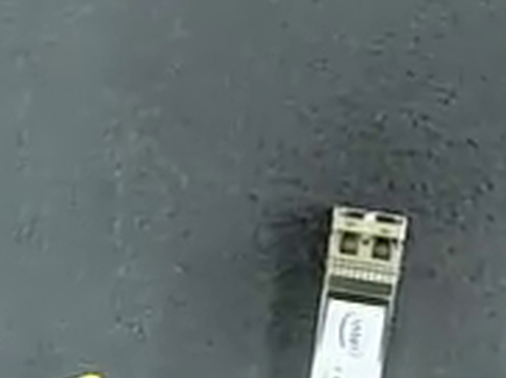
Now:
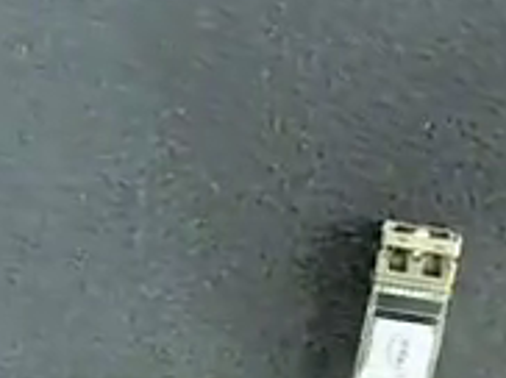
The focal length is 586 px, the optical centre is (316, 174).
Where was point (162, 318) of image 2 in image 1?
[140, 300]
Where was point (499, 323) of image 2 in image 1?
[454, 307]
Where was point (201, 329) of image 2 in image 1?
[173, 311]
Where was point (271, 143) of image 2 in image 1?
[235, 137]
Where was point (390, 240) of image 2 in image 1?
[340, 225]
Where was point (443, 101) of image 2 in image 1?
[395, 94]
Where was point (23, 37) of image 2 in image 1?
[19, 48]
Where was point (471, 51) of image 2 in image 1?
[422, 46]
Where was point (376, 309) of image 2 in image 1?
[329, 291]
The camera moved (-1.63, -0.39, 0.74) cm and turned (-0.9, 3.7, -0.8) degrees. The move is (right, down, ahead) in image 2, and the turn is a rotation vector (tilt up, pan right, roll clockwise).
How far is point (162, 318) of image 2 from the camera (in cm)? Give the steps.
Same point in image 1: (140, 300)
Lens distortion: too large to triangulate
Depth ≈ 11.5 cm
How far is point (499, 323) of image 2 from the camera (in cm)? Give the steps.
Same point in image 1: (454, 307)
Lens distortion: too large to triangulate
Depth ≈ 11.3 cm
